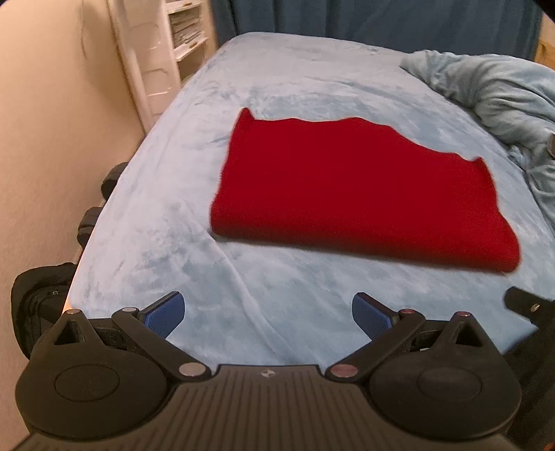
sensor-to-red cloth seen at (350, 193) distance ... 35.2cm
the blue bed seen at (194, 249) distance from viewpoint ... 32.9cm
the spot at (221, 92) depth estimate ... 61.7cm
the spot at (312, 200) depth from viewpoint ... 33.6cm
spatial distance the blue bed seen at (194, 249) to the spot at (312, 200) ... 16.8cm
